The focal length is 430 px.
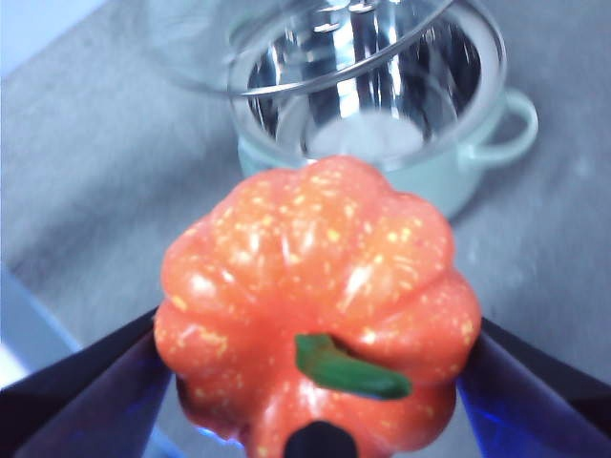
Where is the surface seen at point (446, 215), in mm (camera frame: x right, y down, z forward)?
(121, -11, 391)

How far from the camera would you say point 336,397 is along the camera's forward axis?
8.0 centimetres

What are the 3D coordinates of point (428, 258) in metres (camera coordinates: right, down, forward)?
(0.023, 0.006, 0.086)

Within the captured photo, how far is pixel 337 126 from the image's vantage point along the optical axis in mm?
494

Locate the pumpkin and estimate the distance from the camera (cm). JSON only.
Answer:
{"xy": [320, 309], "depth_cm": 8.4}

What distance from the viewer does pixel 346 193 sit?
0.291 feet

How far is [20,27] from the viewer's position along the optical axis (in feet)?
2.232

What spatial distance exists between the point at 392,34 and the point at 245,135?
0.203 meters

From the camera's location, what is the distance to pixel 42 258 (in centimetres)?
48.8

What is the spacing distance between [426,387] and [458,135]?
0.269 metres

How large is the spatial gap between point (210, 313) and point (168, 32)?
703 millimetres

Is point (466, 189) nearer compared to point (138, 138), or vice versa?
point (466, 189)

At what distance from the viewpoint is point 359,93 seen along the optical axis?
48.8cm

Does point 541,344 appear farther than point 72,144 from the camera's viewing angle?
No

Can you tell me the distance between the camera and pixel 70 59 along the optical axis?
67.6cm

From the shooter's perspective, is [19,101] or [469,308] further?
[19,101]

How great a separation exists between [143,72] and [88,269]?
31.6 cm

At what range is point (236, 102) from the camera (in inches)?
15.13
